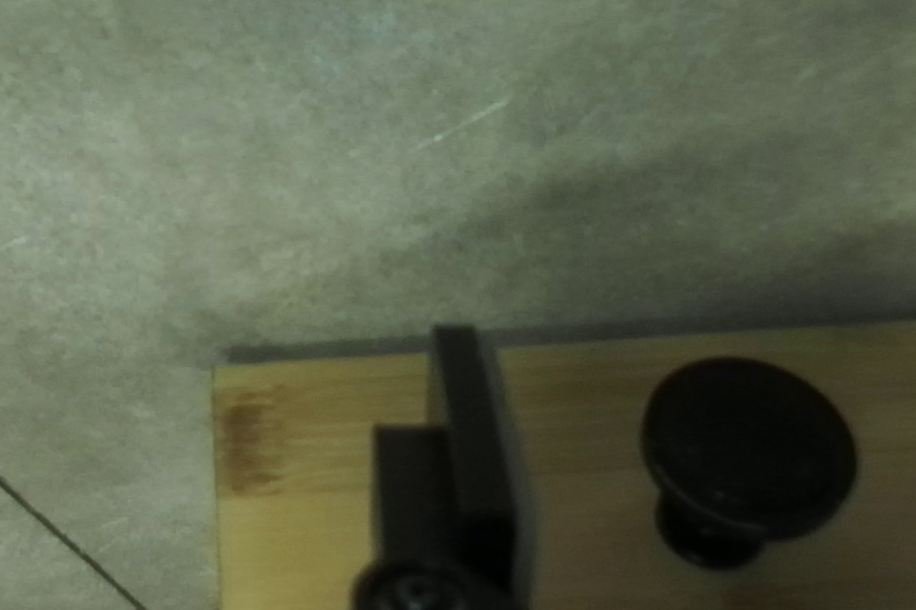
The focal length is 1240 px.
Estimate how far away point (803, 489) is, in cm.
17.3
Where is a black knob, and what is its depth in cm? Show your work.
Position in the image: (745, 443)
Endpoints: (698, 360), (783, 539)
Size in the image = √((783 - 698)² + (539 - 360)²) = 198 px
Actual size ≈ 3.0 cm
Distance = focal length · actual size / size in the image = 1240 · 3.0 / 198 = 18.8 cm
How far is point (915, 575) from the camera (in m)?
0.19
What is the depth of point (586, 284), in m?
0.22
